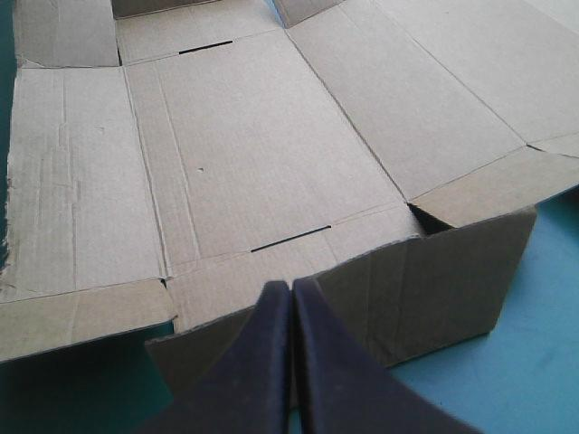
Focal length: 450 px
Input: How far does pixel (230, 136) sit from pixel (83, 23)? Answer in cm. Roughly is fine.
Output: 22 centimetres
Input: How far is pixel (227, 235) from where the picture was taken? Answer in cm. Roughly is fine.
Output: 30 centimetres
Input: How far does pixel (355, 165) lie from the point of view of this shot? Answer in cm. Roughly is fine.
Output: 34 centimetres
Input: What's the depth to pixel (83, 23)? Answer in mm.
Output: 460 millimetres
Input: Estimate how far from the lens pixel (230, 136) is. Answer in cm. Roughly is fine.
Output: 37 centimetres
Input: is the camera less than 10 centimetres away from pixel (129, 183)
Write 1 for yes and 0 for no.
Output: 0
